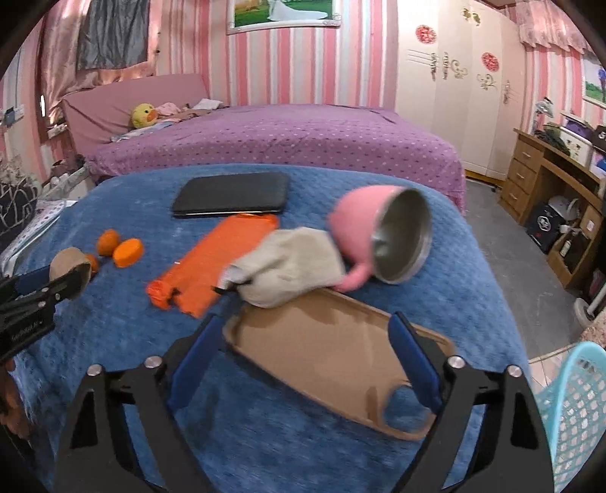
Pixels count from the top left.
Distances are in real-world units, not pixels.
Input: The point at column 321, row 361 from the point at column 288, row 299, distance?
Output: about 5.4 cm
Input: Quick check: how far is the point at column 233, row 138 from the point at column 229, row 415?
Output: about 95.6 cm
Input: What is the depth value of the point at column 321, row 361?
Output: about 13.5 cm
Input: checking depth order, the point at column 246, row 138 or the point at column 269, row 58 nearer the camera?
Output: the point at column 246, row 138
